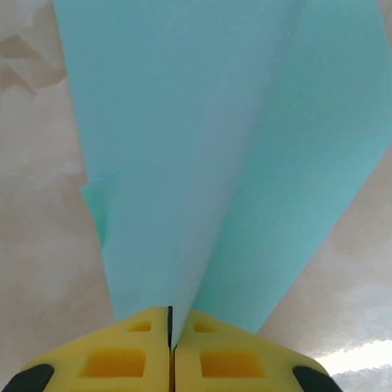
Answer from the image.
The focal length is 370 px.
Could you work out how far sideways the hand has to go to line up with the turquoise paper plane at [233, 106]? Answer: Right: 1.8 centimetres
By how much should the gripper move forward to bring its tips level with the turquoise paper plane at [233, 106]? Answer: Around 4.3 centimetres
